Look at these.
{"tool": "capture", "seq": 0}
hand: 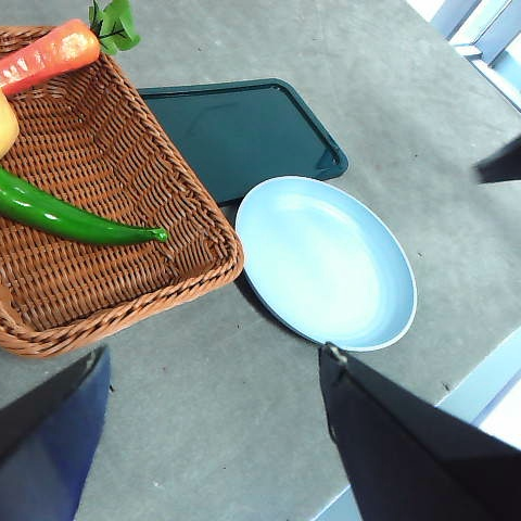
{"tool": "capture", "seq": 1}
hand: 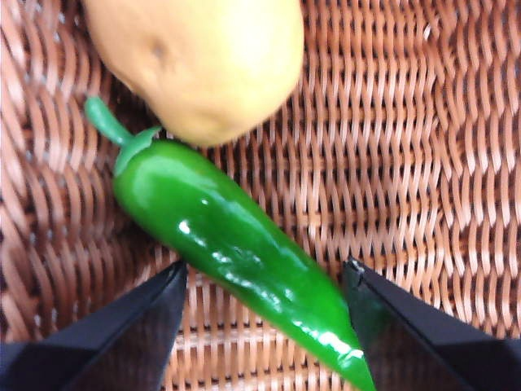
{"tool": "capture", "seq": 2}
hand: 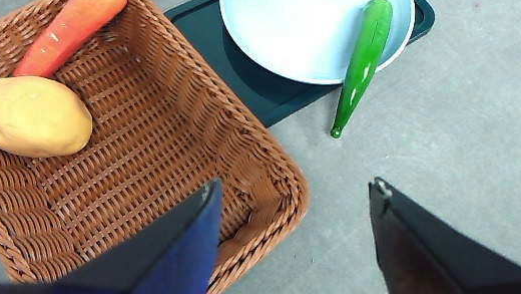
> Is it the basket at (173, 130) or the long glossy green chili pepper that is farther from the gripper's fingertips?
long glossy green chili pepper
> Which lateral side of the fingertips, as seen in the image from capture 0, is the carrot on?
left
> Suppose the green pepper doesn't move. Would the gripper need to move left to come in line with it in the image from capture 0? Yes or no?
yes
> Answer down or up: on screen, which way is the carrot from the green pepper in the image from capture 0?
up
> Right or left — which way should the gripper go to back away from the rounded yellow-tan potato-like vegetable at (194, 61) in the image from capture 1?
right
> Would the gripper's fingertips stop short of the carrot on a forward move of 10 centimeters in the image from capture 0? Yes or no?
yes
